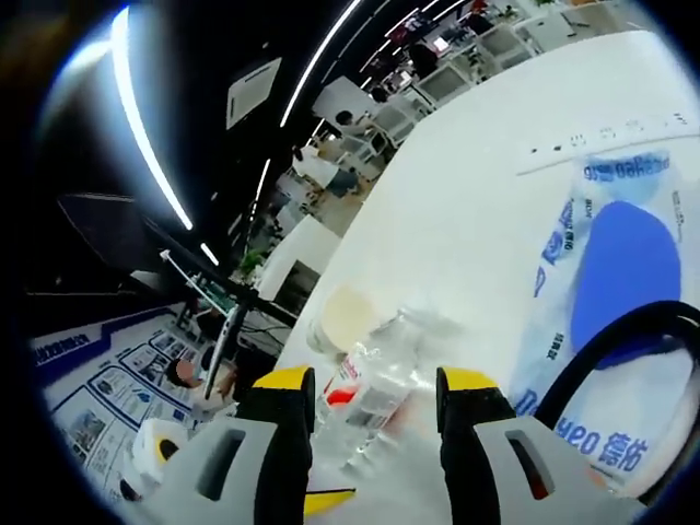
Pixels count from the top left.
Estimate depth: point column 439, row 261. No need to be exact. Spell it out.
twenty-five centimetres
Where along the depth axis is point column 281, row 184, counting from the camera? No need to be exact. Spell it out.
four hundred sixty centimetres
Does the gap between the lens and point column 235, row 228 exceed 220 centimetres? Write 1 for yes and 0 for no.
1
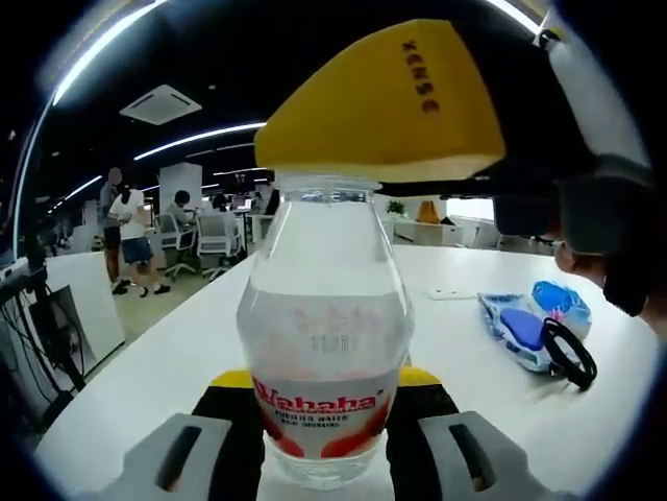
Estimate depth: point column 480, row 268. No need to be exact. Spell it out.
fifty-eight centimetres
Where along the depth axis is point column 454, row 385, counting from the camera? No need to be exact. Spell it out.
sixteen centimetres
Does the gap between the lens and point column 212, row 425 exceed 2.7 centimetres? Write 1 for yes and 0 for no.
1
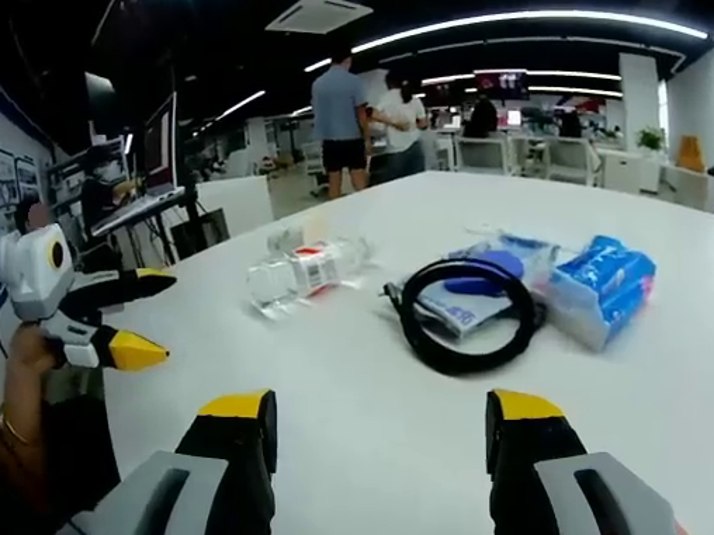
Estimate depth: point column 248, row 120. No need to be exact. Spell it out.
four hundred sixty-two centimetres
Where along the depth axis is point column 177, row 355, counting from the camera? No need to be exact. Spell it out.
twenty-eight centimetres
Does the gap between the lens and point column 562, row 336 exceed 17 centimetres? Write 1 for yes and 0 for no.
1
